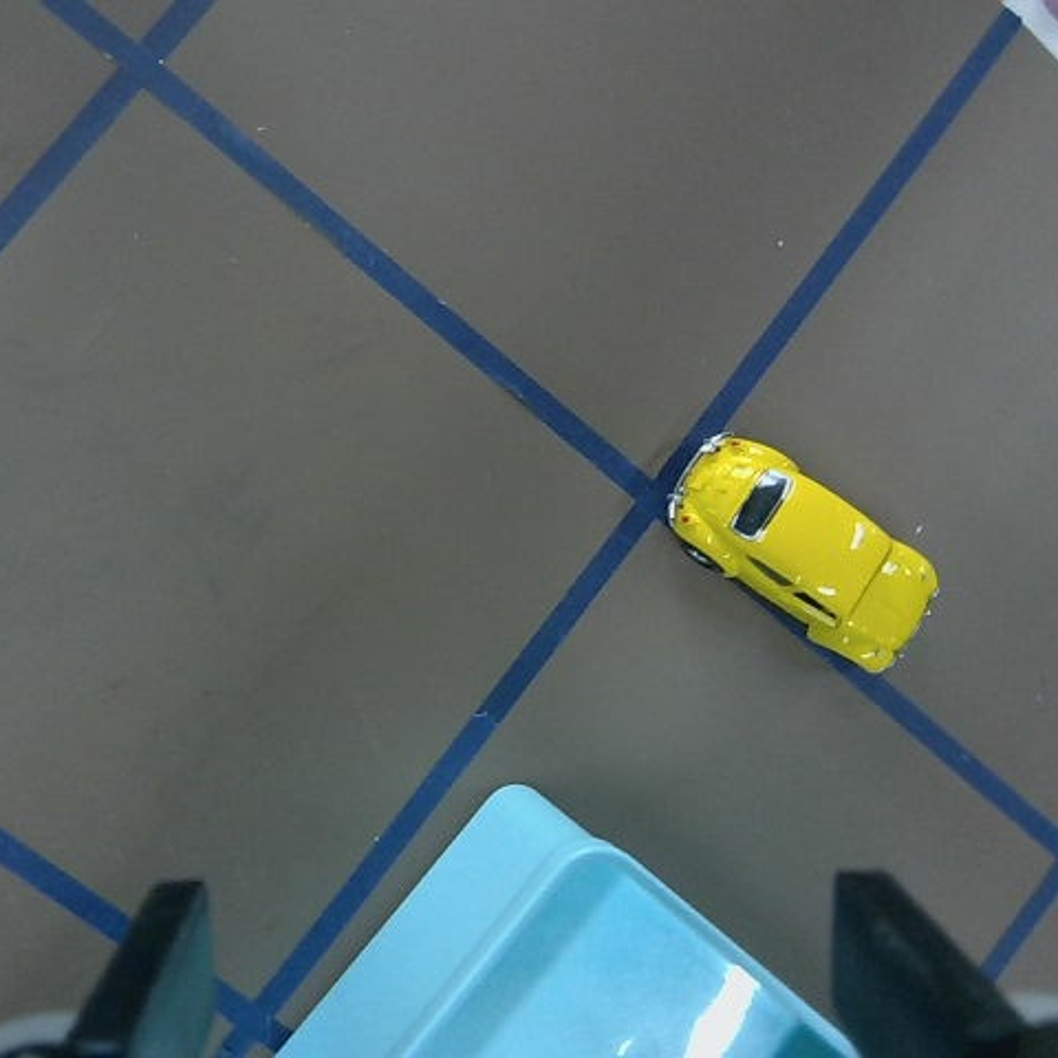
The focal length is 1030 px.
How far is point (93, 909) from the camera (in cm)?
36.1
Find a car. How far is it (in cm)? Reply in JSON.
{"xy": [750, 516], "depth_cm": 35.7}
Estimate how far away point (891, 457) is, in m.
0.396
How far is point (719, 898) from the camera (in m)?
0.396
